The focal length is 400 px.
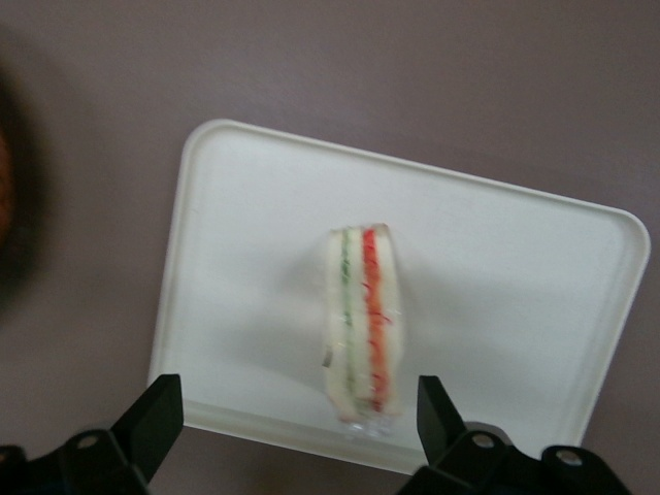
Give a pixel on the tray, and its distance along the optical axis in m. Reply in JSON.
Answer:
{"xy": [249, 269], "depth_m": 0.341}

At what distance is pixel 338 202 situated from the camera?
0.329 meters

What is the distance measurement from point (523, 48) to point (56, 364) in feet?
1.572

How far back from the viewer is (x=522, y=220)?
32.7 centimetres

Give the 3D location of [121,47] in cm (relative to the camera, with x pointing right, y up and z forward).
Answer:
(-16.9, 16.3, 31.6)

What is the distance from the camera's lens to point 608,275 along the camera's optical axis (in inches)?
13.09

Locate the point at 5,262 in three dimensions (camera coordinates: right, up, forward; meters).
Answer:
(-0.285, -0.008, 0.346)

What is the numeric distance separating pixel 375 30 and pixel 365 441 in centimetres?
35.0

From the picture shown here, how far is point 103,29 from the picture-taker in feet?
1.032

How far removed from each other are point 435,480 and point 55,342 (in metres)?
0.388

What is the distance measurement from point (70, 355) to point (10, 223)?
125mm

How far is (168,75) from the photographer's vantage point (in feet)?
1.045

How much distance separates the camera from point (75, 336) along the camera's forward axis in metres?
0.357

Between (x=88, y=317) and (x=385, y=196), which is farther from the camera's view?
(x=88, y=317)

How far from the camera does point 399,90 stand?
315mm

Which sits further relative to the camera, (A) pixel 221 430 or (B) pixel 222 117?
(A) pixel 221 430

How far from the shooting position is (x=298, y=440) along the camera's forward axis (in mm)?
364
